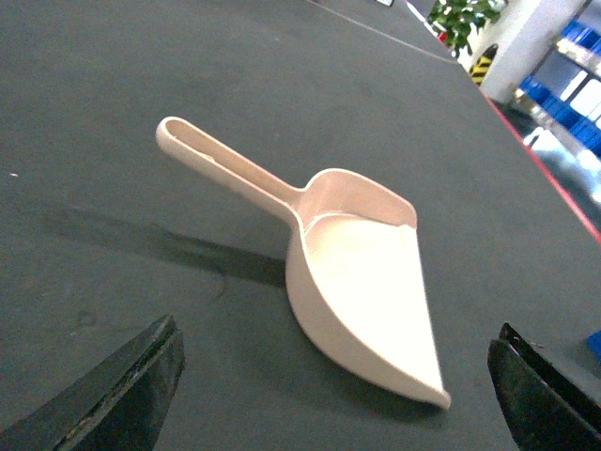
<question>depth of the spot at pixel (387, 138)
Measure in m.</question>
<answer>around 0.68 metres</answer>
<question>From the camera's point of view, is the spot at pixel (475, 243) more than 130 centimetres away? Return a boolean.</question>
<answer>false</answer>
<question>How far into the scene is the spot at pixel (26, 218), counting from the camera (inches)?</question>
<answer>around 12 inches</answer>
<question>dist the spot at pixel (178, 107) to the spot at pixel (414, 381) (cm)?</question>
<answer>around 42 centimetres</answer>
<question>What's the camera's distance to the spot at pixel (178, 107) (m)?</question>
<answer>around 0.49 metres</answer>
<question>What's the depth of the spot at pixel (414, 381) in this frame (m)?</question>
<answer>around 0.28 metres</answer>
